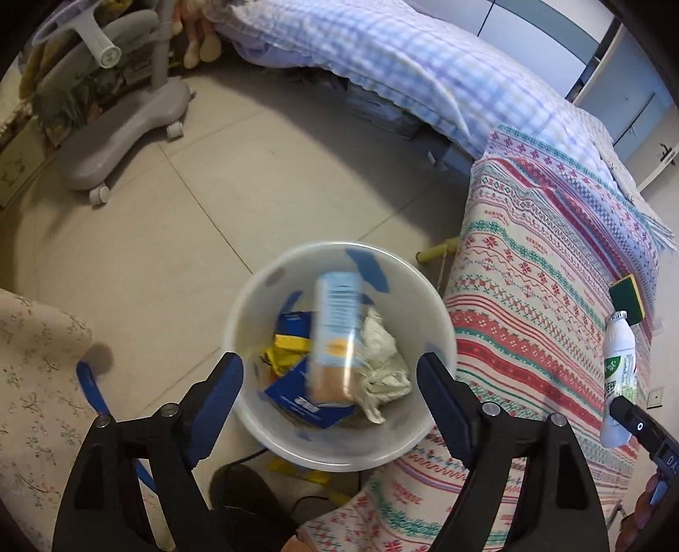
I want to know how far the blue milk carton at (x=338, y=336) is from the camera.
22.4 cm.

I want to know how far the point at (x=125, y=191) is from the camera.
54.3 cm.

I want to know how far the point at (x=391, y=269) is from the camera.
22.8 cm.

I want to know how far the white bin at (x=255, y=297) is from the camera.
20.5 cm.

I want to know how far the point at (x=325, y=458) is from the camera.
15.7 cm.

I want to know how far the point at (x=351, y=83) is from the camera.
67.8 cm.

